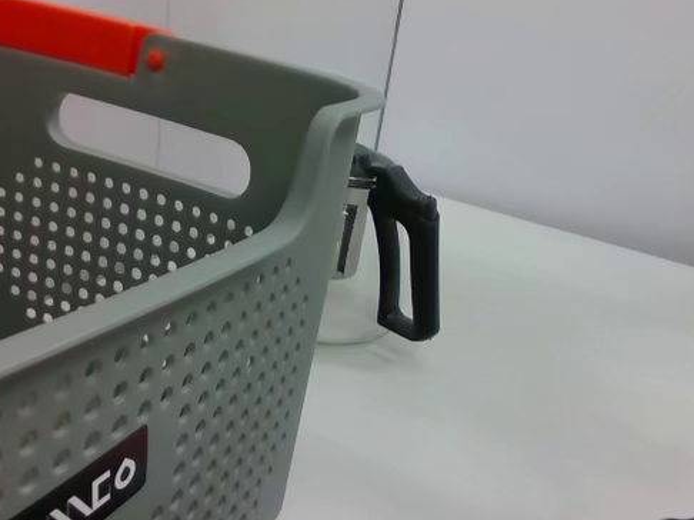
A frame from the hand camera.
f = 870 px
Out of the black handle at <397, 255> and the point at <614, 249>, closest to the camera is the black handle at <397, 255>.
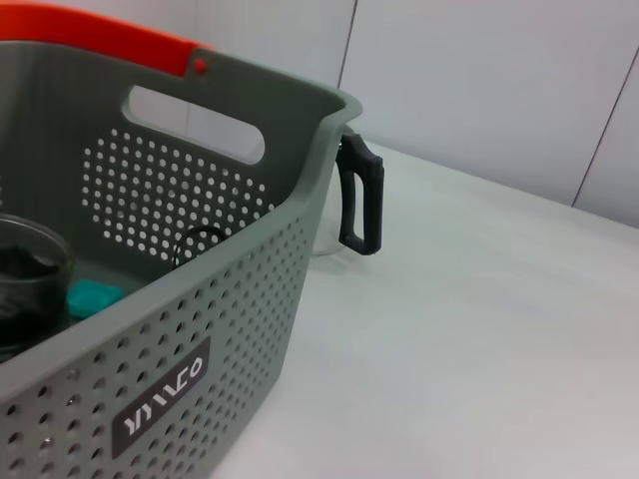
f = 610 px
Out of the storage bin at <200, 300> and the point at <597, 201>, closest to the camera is the storage bin at <200, 300>.
